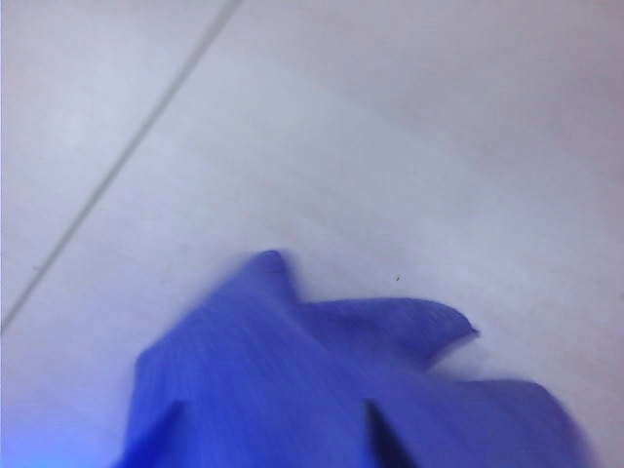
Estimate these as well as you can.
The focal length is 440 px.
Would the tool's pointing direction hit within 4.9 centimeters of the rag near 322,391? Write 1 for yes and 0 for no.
0
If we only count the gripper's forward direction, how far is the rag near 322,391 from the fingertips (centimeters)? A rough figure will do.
8 centimeters.
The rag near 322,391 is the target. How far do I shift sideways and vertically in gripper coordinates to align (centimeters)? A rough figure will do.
1 centimeter right, 9 centimeters down.
